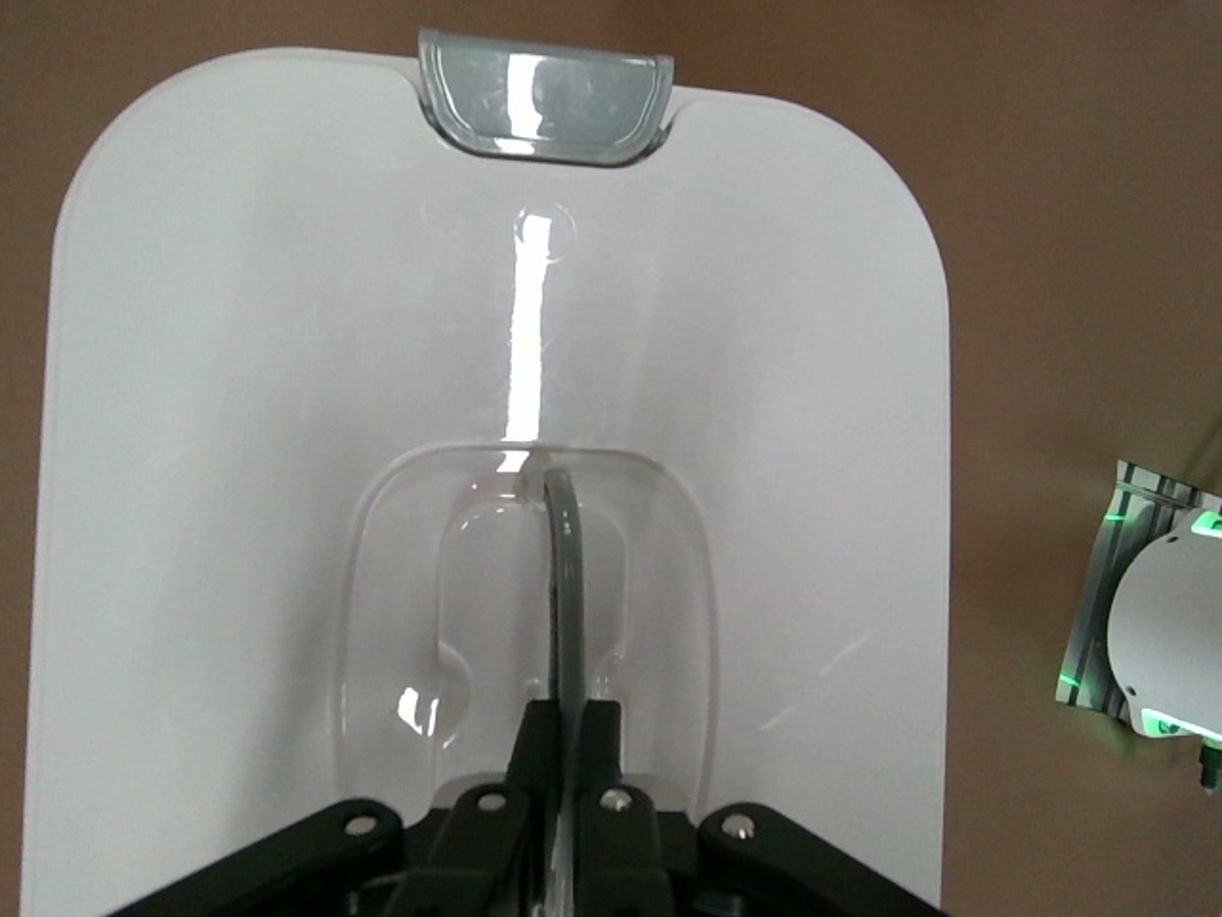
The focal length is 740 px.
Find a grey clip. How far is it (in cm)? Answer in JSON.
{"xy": [516, 100], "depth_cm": 18.4}
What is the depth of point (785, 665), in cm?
20.1
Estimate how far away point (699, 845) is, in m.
0.110
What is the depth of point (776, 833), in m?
0.108
